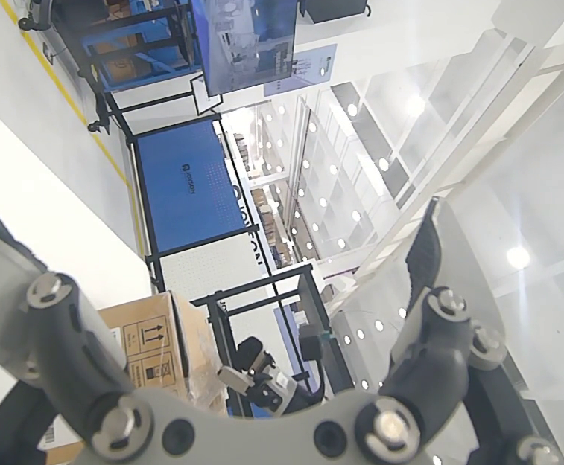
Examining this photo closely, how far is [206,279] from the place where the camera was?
3.417 m

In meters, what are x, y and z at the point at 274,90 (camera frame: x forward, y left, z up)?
(3.725, 0.076, 1.538)

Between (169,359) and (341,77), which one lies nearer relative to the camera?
(169,359)

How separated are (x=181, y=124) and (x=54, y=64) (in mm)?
1723

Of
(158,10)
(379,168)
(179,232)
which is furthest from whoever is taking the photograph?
(379,168)

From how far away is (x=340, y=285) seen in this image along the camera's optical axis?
7.731 m

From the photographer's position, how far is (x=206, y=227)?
3.549 metres

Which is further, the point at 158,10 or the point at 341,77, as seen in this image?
the point at 341,77

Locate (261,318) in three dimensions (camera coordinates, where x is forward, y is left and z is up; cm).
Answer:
(329.2, 18.3, -75.7)

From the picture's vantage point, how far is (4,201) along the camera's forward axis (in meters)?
0.381

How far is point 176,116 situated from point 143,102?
19.61 inches

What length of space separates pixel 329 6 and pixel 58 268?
367.5 cm

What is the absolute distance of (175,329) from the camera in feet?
1.296

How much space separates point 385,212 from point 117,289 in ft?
21.249

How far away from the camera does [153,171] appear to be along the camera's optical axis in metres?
3.715

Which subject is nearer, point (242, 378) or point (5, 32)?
point (242, 378)

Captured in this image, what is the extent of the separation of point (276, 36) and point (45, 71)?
5.743 feet

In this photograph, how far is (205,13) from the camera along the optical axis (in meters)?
2.340

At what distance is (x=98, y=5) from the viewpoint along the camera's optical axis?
6.889 ft

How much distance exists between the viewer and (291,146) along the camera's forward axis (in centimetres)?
667.8

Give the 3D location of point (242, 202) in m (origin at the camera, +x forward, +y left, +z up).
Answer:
(3.645, 0.405, 0.305)

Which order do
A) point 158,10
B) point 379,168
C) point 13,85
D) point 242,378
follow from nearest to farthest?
point 242,378 < point 13,85 < point 158,10 < point 379,168

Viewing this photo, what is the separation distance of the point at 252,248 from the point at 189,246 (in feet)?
2.047
